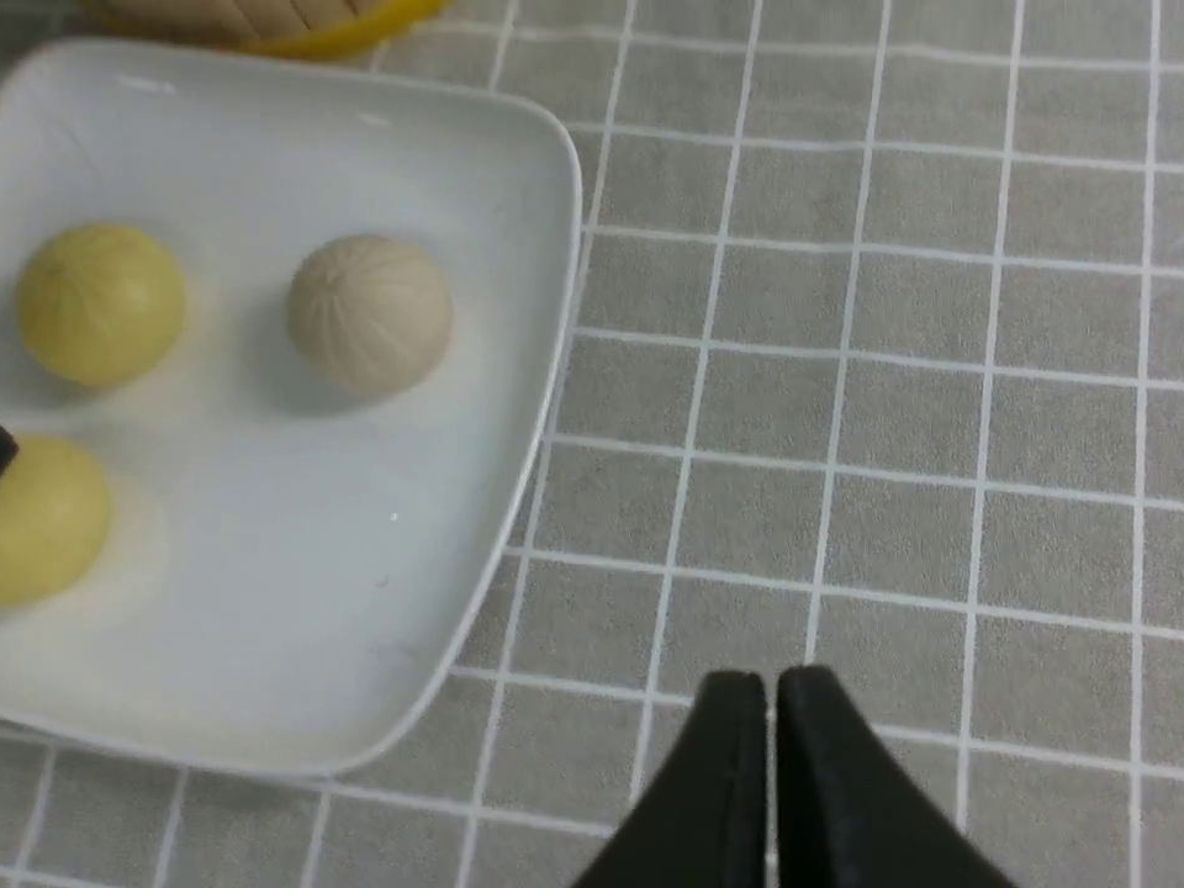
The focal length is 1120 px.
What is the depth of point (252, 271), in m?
0.412
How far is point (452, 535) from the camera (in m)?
0.373
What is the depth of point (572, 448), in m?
0.387
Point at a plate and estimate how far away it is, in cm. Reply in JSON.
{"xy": [247, 645], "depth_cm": 36.8}
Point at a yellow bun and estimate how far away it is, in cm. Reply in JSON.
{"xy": [11, 546], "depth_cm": 34.2}
